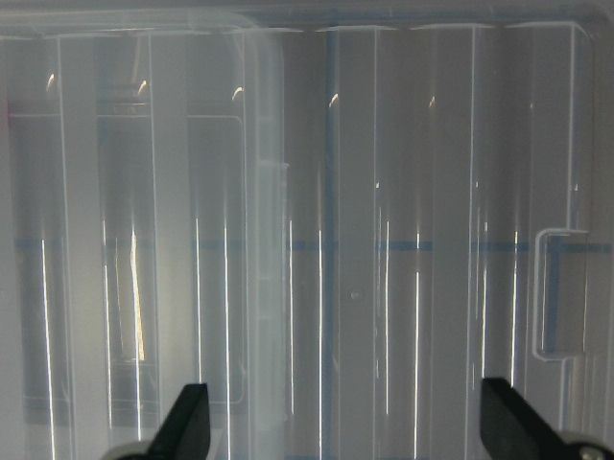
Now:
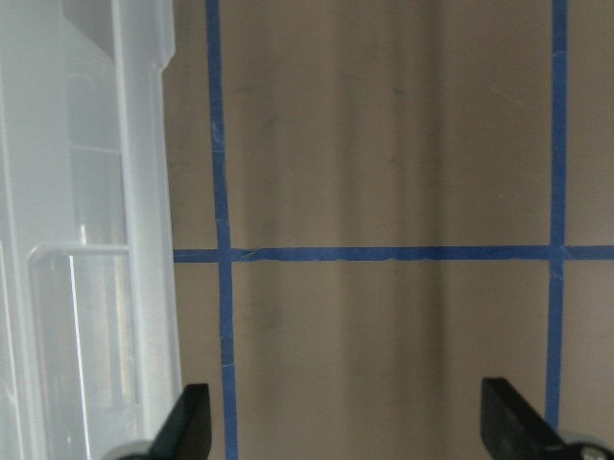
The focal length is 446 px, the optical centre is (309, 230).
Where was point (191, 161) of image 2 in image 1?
[311, 180]
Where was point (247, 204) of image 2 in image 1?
[348, 210]
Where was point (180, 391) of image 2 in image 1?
[293, 343]
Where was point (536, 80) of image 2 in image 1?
[544, 133]
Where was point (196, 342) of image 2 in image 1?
[308, 307]
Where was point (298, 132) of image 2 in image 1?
[386, 162]
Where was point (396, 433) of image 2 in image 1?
[446, 371]
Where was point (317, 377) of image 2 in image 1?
[392, 331]
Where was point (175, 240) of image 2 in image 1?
[296, 234]
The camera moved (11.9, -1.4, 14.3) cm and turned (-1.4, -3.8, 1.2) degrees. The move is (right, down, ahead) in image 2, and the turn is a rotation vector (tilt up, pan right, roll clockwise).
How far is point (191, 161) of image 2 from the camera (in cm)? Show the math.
Same point in image 1: (311, 180)
Lens distortion: small
With the camera's turn undone = (311, 180) rotated by (1.4, 3.8, -1.2) degrees = (340, 168)
Parallax in x = 340 - 191 = 149 px
Pixels from centre = 340 - 309 = 31 px
Depth = (focal length * move right - pixels from centre * move ahead) / parallax = (446 * 11.9 - 31 * 14.3) / 149 = (5307.4 - 443.3) / 149 = 4864.1 / 149 = 32.6 cm
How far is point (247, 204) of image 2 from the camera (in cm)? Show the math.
Same point in image 1: (348, 210)
Lens distortion: small
With the camera's turn undone = (348, 210) rotated by (1.4, 3.8, -1.2) degrees = (378, 198)
Parallax in x = 378 - 247 = 131 px
Pixels from centre = 378 - 309 = 69 px
Depth = (focal length * move right - pixels from centre * move ahead) / parallax = (446 * 11.9 - 69 * 14.3) / 131 = (5307.4 - 986.7) / 131 = 4320.7 / 131 = 33.0 cm
